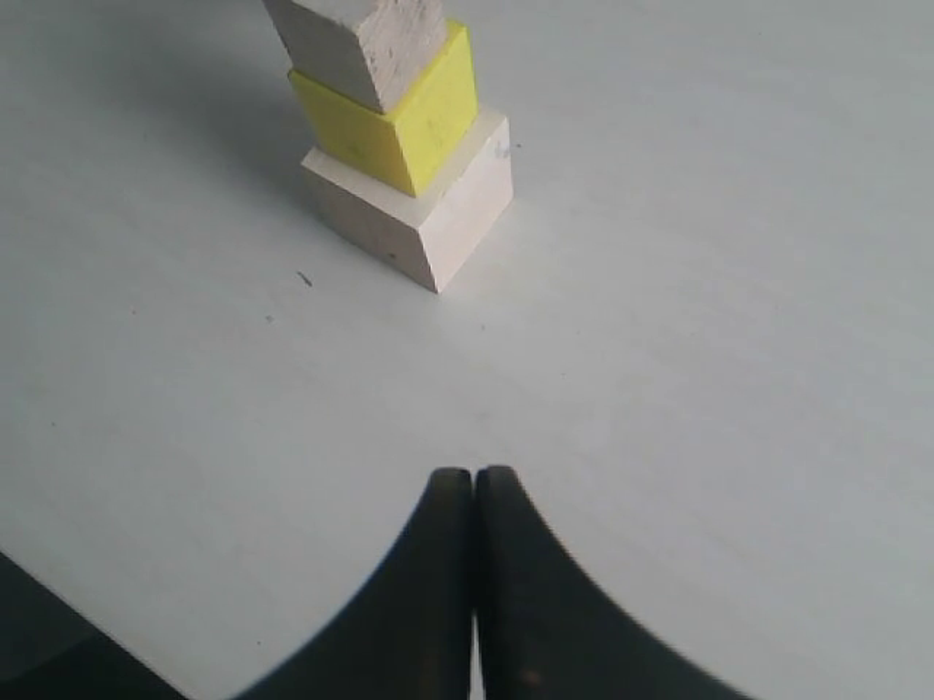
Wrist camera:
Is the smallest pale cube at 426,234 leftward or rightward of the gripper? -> For the smallest pale cube at 426,234, it's left.
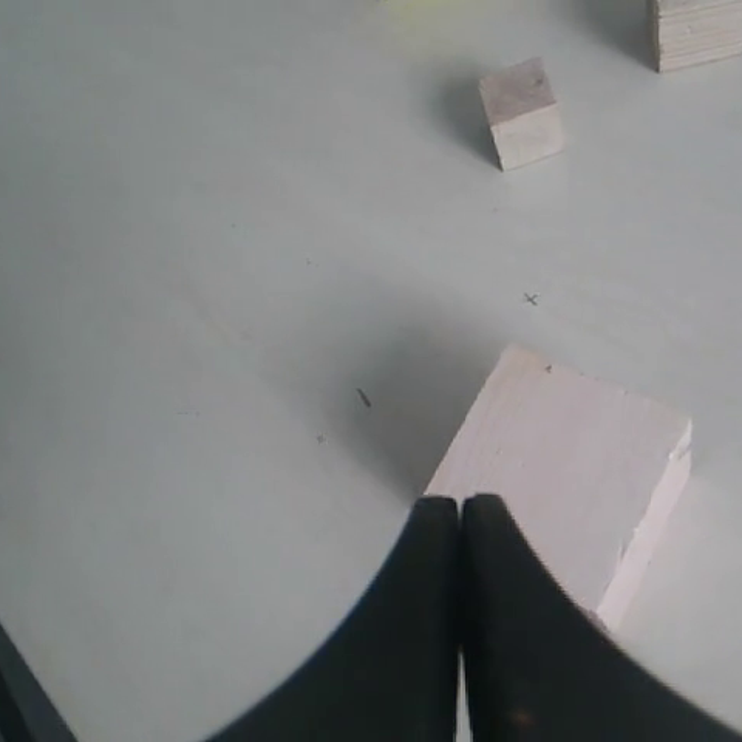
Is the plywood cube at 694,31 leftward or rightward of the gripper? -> For the plywood cube at 694,31, it's right.
